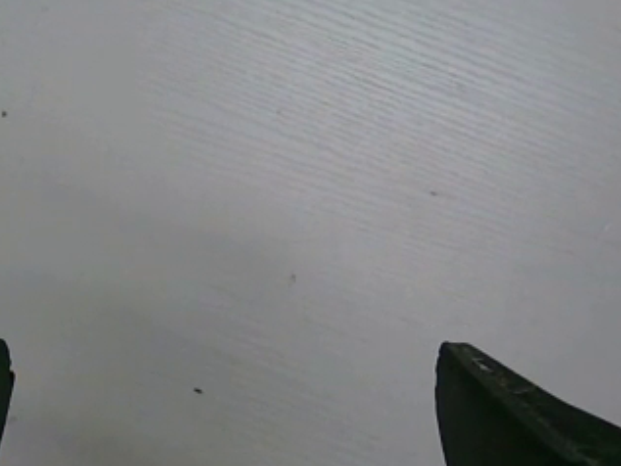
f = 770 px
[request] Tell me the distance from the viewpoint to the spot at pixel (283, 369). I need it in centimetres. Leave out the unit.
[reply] 34.8
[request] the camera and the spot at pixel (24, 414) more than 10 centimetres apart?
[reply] yes
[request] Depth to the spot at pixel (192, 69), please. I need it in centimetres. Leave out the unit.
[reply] 34.5
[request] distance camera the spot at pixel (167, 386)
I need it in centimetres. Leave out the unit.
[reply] 34.3
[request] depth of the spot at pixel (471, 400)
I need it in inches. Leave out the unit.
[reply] 5.0
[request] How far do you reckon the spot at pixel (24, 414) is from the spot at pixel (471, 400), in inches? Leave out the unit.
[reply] 10.5
